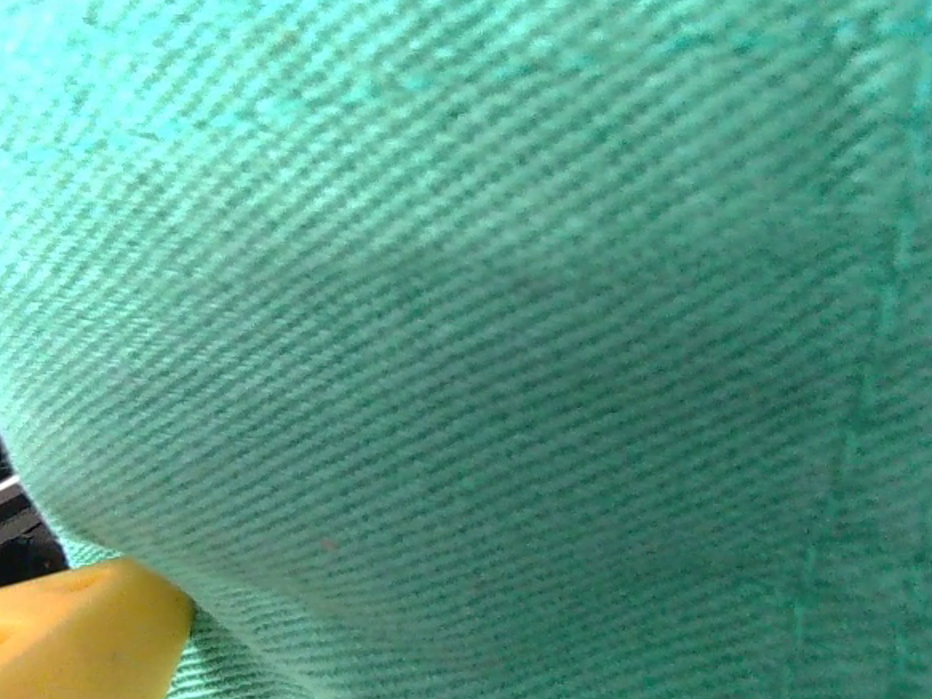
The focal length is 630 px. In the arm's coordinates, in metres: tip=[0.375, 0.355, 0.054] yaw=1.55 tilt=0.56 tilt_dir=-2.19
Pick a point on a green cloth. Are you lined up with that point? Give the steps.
Green cloth: pixel (510, 320)
Spot straight below the gripper: (495, 580)
Gap right in the image ≈ 0.013 m
Gap up in the image ≈ 0.042 m
Image right, in the arm's axes = (cos(yaw), sin(yaw)) = (cos(1.55), sin(1.55)) = (0.021, 1.000)
Image up, in the arm's axes = (-sin(yaw), cos(yaw)) = (-1.000, 0.021)
Move = gap right × image right + gap up × image up = 0.013 × (0.021, 1.000) + 0.042 × (-1.000, 0.021) = (-0.042, 0.014) m
New position = tip + move = (0.375, 0.355) + (-0.042, 0.014) = (0.333, 0.369) m
Distance to move = √((-0.042)² + 0.014²) = 0.044 m
Lined up (within 0.02 m)? 0.044 ≥ 0.02, so no
